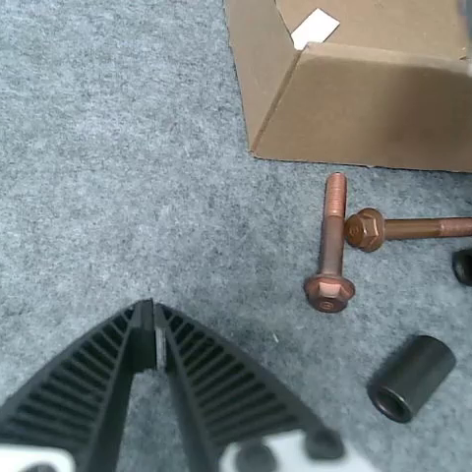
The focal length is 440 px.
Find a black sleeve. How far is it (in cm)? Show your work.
Pixel: (411, 378)
Opposite edges: (380, 411), (439, 340)
Apparent span = sqrt((439 - 380)^2 + (411 - 340)^2) = 92 px
Physical span: about 3.8 cm
Depth = focal length * physical span / apparent span = 440 * 3.8 / 92 = 18.2 cm
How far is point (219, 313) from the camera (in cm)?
18.8
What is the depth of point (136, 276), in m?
0.189
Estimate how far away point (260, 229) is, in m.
0.211
